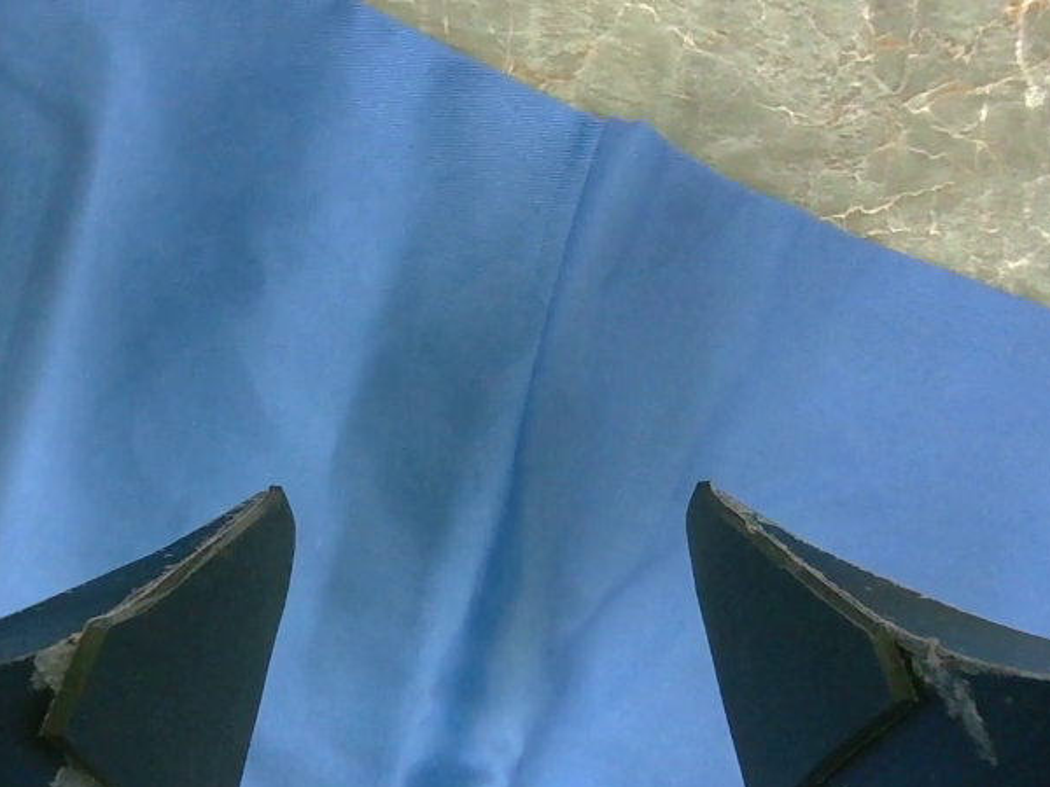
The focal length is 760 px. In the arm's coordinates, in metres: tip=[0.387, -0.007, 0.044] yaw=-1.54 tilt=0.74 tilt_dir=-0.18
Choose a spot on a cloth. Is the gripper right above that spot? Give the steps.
Cloth: pixel (363, 284)
Going straight down, the gripper lands at: (462, 469)
Gap right in the picture ≈ -0.023 m
Gap up in the picture ≈ 0.044 m
Picture right, in the arm's axes = (cos(yaw), sin(yaw)) = (cos(-1.54), sin(-1.54)) = (0.031, -1.000)
Picture up, in the arm's axes = (-sin(yaw), cos(yaw)) = (1.000, 0.031)
Move = gap right × picture right + gap up × picture up = -0.023 × (0.031, -1.000) + 0.044 × (1.000, 0.031) = (0.043, 0.024) m
Target = tip + move = (0.387, -0.007) + (0.043, 0.024) = (0.430, 0.017) m
Distance to move = √(0.043² + 0.024²) = 0.049 m
Lined up (within 0.02 m)? 0.049 ≥ 0.02, so no
